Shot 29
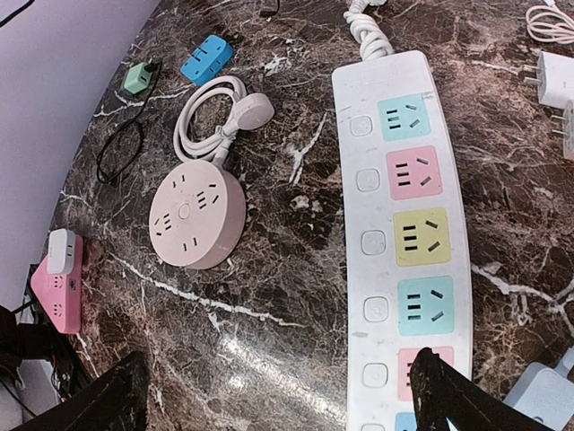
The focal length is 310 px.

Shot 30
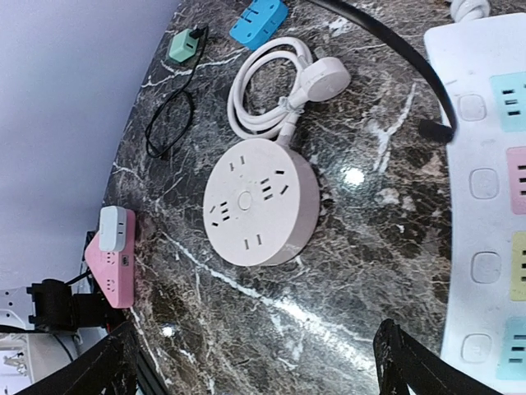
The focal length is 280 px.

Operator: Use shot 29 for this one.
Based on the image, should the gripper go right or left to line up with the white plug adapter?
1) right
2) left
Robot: 2)
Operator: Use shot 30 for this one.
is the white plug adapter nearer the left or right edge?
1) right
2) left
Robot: 2)
